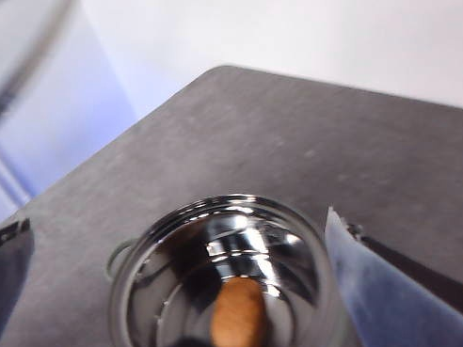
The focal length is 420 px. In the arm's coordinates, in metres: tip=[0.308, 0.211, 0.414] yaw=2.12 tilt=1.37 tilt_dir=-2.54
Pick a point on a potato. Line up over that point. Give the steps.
Potato: pixel (240, 319)
Going straight down, the gripper lands: below the image
Offset right in the image ~ -0.015 m
Offset up in the image ~ 0.162 m
Image right, in the arm's axes = (cos(yaw), sin(yaw)) = (cos(2.12), sin(2.12)) = (-0.522, 0.853)
Image up, in the arm's axes = (-sin(yaw), cos(yaw)) = (-0.853, -0.522)
Move = offset right * image right + offset up * image up = -0.015 * (-0.522, 0.853) + 0.162 * (-0.853, -0.522) = (-0.130, -0.097) m
Goal = tip + move = (0.308, 0.211) + (-0.130, -0.097) = (0.178, 0.114) m
Length of the move = sqrt((-0.130)**2 + (-0.097)**2) = 0.162 m
Lined up before moving (within 0.02 m)? 0.162 >= 0.02, so no
